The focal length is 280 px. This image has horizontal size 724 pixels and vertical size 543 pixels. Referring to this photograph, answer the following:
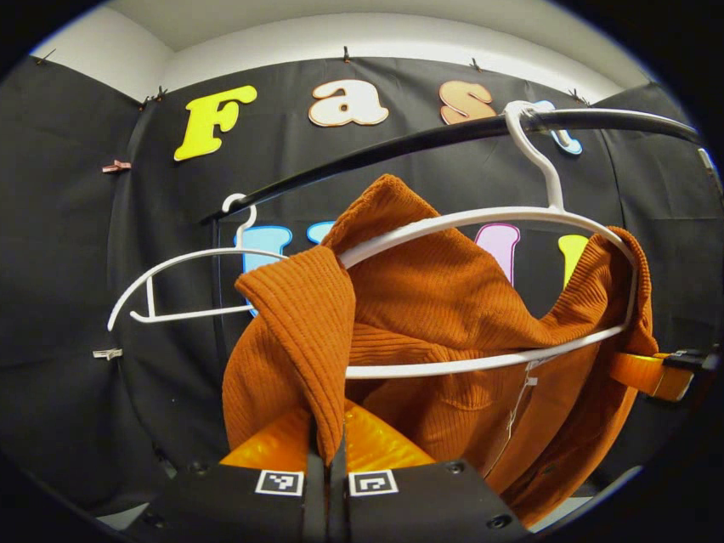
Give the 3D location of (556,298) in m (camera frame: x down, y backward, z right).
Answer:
(0.085, -0.647, 0.578)

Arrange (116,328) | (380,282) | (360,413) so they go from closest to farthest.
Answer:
(360,413) < (380,282) < (116,328)

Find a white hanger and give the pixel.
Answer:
[536,213]

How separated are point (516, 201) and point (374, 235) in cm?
70.6

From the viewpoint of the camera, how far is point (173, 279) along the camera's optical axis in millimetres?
671

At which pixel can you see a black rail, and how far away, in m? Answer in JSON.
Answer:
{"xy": [395, 147], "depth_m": 0.200}

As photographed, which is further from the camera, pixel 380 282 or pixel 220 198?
pixel 220 198

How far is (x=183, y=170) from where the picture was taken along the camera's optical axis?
673 millimetres

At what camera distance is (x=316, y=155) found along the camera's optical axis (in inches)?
26.72

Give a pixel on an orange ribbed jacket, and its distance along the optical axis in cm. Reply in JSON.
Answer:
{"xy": [440, 305], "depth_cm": 15.2}

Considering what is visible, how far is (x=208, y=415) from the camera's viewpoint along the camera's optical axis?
0.672m

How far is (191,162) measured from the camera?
2.208 feet

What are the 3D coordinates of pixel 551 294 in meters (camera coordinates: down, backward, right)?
(0.070, -0.647, 0.557)

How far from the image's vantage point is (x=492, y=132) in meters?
0.156

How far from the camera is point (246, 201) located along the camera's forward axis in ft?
1.112

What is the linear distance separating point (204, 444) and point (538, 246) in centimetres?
132.4

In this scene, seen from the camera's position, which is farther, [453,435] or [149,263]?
[149,263]

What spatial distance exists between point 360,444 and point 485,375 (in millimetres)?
115

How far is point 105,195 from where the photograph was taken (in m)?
0.588

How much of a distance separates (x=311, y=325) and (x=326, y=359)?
0.053ft
